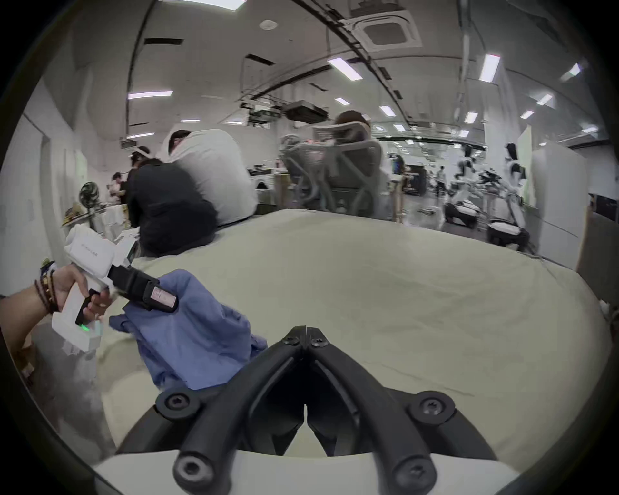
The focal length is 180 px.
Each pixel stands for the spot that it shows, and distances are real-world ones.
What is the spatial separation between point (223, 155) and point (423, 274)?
44.91 inches

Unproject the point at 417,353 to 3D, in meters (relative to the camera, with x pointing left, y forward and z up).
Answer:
(-0.161, 0.215, -0.157)

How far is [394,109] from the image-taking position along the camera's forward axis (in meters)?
5.291

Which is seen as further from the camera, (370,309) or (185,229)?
(185,229)

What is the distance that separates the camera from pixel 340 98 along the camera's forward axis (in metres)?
5.529

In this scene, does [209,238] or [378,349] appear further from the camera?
[209,238]

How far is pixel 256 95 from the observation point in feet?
15.571

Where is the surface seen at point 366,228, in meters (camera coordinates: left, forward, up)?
(-0.262, 0.814, 0.088)

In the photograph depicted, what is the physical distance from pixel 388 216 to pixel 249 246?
1014 mm

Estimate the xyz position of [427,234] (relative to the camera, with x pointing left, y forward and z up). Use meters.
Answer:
(-0.540, 0.727, 0.061)

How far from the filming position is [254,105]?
5.460 meters

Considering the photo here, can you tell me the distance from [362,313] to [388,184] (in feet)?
3.319

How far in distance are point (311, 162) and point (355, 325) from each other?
1.032 m

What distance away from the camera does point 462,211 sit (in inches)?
100.50

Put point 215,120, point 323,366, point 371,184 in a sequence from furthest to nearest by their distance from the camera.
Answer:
point 215,120 > point 371,184 > point 323,366

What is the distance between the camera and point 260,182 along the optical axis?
2.665 meters

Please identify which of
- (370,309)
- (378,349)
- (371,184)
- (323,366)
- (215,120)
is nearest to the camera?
(323,366)

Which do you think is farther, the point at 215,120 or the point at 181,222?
the point at 215,120

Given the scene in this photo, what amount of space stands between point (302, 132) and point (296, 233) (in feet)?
24.055

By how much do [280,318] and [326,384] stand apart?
0.849 feet

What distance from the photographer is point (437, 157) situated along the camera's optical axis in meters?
5.321

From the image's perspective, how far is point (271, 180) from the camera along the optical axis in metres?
2.527

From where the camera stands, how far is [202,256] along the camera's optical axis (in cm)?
58.0
